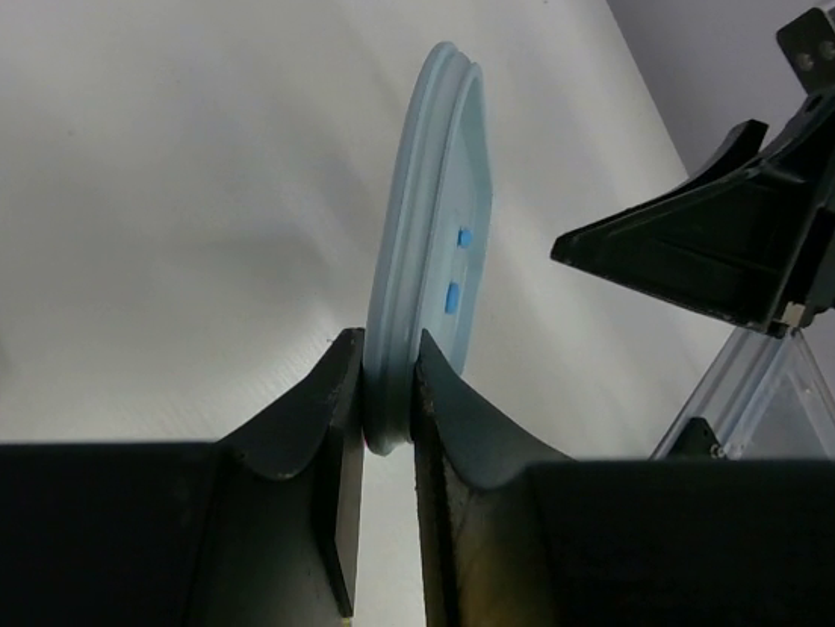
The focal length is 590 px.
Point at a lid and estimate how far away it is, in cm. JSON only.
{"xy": [439, 209], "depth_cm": 12.2}
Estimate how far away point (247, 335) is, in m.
0.332
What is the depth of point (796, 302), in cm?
23.4
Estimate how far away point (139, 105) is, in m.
0.314
